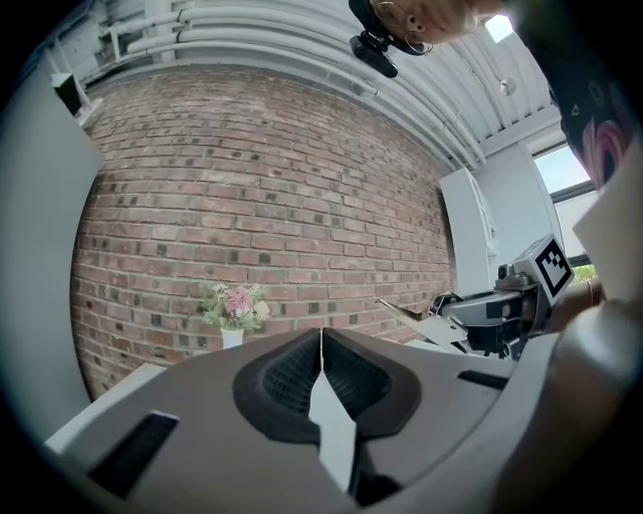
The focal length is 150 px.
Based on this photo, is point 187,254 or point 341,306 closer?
point 187,254

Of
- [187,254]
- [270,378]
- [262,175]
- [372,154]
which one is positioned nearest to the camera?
[270,378]

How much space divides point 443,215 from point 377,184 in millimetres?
870

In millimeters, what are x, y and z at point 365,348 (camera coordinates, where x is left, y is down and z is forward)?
(-22, 47, 68)

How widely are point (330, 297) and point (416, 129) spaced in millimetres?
1983

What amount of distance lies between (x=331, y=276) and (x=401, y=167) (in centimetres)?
102.7

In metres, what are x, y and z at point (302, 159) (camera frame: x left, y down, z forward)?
(0.088, -0.454, 0.645)

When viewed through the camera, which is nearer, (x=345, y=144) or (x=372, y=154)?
(x=345, y=144)

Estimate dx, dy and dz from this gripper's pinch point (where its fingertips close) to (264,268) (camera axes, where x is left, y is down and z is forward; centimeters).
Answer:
(20.7, -0.7, 40.2)

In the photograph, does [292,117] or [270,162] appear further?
[292,117]

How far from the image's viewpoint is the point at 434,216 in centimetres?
107.7

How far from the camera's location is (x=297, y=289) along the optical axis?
54.7 centimetres

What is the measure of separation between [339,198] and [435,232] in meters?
0.897

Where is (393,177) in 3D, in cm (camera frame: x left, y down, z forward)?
(-48.6, -53.2, 91.4)

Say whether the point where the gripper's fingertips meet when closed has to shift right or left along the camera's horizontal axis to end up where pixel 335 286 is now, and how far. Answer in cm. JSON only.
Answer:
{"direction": "right", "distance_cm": 4.6}

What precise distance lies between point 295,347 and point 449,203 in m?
1.584

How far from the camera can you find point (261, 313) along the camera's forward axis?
0.370 metres

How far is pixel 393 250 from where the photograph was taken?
78.4cm

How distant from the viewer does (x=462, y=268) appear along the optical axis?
0.952m

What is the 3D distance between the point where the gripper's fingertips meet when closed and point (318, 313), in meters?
0.487

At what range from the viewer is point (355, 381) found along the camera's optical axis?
6.5 centimetres

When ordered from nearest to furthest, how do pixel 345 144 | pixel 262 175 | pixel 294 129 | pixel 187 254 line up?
pixel 187 254
pixel 262 175
pixel 294 129
pixel 345 144

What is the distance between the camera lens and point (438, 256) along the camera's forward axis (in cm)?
100.2

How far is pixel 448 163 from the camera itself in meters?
1.638

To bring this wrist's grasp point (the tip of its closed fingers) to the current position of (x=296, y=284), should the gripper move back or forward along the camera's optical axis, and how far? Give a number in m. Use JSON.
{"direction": "forward", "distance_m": 0.439}

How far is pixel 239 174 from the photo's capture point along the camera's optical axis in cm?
51.9

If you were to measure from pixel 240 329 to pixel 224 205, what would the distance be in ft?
1.392
